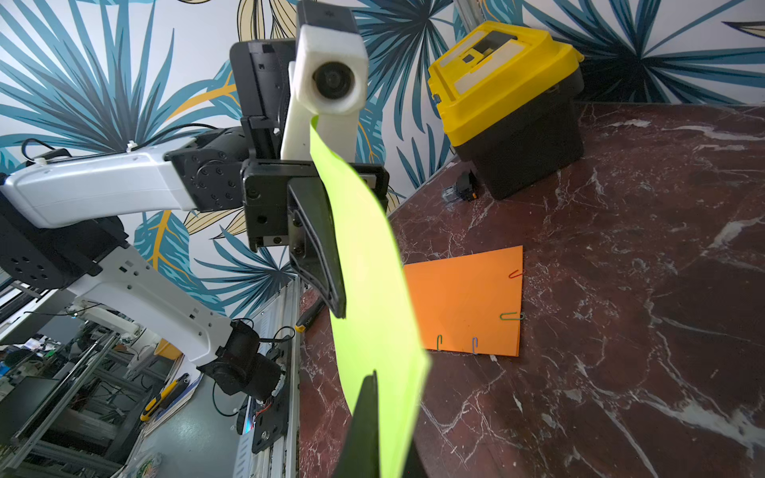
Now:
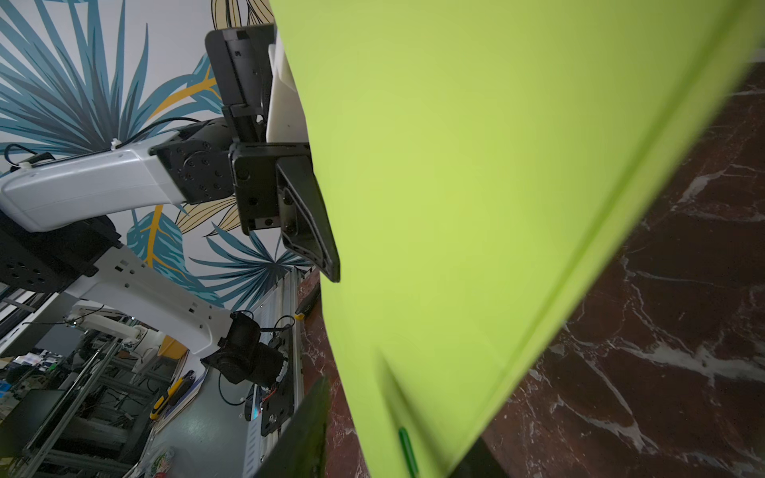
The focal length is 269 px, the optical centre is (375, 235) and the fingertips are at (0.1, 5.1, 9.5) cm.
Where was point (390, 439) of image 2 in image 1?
out of view
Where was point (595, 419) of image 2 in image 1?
out of view
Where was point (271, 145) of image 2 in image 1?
[285, 163]
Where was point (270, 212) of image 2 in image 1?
[279, 231]
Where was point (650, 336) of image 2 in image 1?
[679, 392]
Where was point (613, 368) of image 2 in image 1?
[636, 424]
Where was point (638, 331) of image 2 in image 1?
[665, 385]
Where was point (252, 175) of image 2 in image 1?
[263, 194]
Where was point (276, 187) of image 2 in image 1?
[286, 208]
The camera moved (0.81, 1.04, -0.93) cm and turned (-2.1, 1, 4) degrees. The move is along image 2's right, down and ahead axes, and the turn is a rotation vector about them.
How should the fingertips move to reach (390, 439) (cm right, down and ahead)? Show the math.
Same point in image 1: out of view, so can't triangulate
Estimated depth ≈ 9.2 cm
Right of the camera ≈ 0.5 cm
Down from the camera ≈ 6.5 cm
From the fingertips = (right, down, depth) - fingertips = (0.5, 6.5, 9.2) - (0.1, 5.1, 9.5) = (0.4, 1.4, -0.3) cm
Would closing now pinch that exact spot? maybe
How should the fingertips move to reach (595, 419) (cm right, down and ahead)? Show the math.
Same point in image 1: out of view, so can't triangulate
Estimated depth ≈ 22.1 cm
Right of the camera ≈ 18.1 cm
Down from the camera ≈ 14.2 cm
From the fingertips = (right, down, depth) - fingertips = (18.1, 14.2, 22.1) - (0.1, 5.1, 9.5) = (18.0, 9.1, 12.6) cm
Would closing now pinch that exact spot? no
